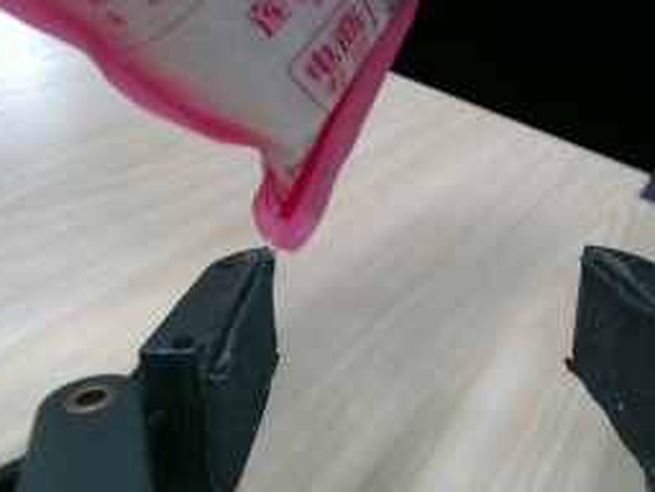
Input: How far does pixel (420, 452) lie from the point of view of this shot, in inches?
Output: 6.1 in
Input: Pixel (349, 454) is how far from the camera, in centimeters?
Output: 15.2 cm
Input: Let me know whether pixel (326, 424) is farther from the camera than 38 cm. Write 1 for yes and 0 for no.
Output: 0
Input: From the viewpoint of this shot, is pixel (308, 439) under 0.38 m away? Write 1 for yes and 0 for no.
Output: 1
